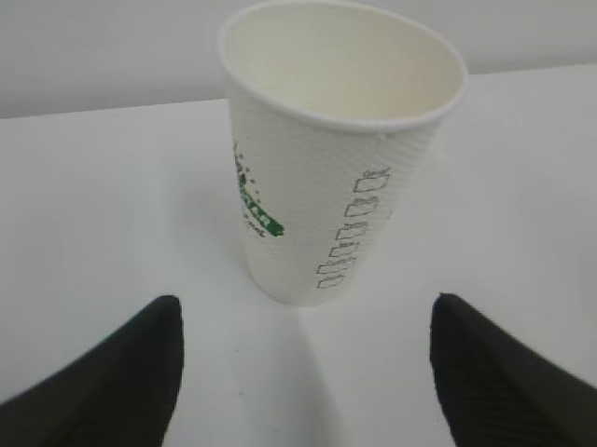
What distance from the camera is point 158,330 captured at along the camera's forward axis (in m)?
0.098

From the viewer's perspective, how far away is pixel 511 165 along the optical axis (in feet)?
1.056

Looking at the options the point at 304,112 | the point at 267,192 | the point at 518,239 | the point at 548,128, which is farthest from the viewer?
the point at 548,128

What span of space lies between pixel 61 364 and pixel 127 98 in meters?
0.215

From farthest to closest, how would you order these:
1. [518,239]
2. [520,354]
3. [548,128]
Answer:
[548,128] > [518,239] > [520,354]

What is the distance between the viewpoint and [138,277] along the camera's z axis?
0.735ft

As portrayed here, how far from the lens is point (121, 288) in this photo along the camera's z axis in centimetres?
21.9

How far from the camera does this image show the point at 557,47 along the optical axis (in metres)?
0.460

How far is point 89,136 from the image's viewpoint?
0.297 m

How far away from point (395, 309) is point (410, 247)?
0.045 meters

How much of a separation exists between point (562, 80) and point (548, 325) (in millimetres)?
289

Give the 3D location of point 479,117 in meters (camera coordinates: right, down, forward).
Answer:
(0.143, -0.071, 0.364)

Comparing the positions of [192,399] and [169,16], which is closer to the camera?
[192,399]

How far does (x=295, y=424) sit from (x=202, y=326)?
2.32 inches

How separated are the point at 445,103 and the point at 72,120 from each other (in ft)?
0.840

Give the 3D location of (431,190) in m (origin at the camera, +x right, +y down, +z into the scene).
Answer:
(0.085, -0.011, 0.294)

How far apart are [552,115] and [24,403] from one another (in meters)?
0.407

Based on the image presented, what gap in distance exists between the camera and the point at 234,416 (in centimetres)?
18.3

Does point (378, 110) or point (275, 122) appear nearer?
point (275, 122)

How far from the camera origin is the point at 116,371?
0.080 m

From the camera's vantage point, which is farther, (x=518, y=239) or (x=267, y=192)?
(x=518, y=239)

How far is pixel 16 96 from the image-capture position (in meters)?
0.315

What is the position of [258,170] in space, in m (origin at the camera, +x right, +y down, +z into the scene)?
(-0.014, -0.013, 0.161)
